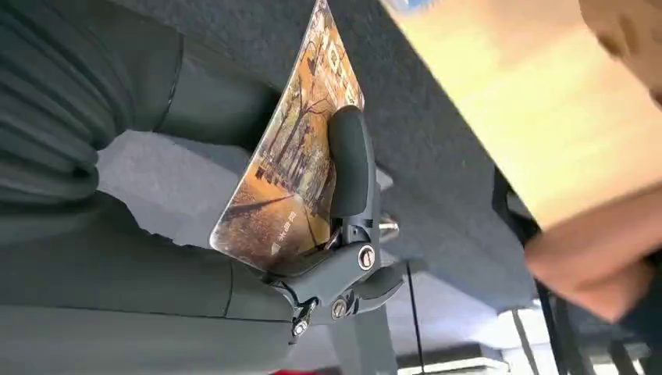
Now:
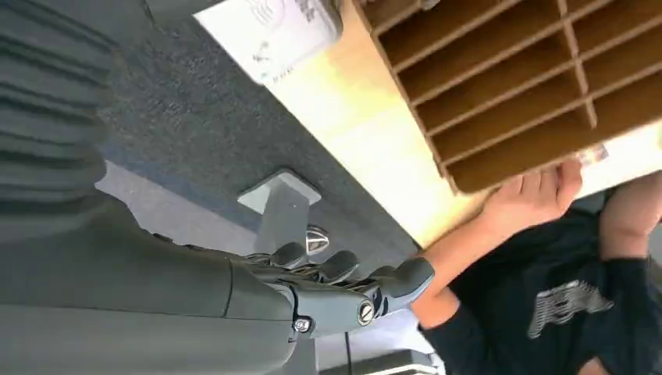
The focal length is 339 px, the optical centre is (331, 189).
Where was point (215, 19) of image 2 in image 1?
out of view
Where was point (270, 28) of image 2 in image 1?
out of view
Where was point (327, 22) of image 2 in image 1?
out of view
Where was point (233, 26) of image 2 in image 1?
out of view
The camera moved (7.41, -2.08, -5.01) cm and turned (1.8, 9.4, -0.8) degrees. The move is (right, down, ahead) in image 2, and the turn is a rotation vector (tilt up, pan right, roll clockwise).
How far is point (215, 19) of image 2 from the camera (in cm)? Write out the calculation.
In image 1: out of view, so can't triangulate
Depth by eye ≈ 24.3 cm
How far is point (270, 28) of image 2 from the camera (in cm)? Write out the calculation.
In image 1: out of view, so can't triangulate
Depth by eye ≈ 25.3 cm
